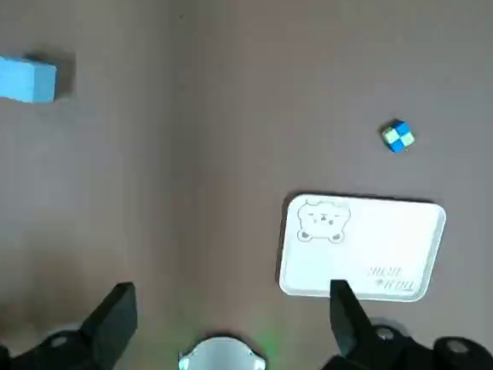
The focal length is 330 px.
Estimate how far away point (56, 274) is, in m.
0.66
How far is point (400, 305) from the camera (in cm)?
69.6
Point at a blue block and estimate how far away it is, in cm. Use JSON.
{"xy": [25, 80], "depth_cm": 49.8}
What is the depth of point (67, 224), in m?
0.63
